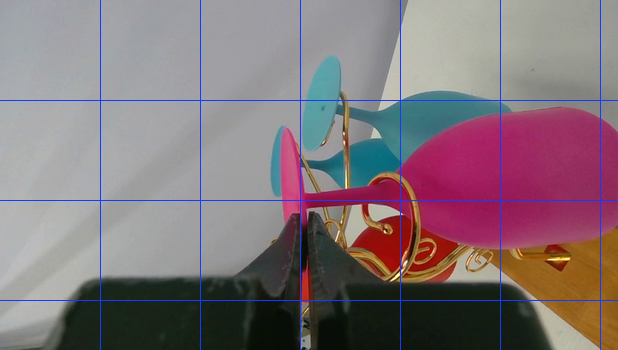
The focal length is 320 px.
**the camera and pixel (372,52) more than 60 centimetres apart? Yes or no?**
yes

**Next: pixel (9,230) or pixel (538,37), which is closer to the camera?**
pixel (538,37)

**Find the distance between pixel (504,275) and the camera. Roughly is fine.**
44 centimetres

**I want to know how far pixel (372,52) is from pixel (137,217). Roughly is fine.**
67 centimetres

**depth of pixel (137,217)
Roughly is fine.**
72 centimetres

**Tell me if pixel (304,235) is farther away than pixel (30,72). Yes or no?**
no

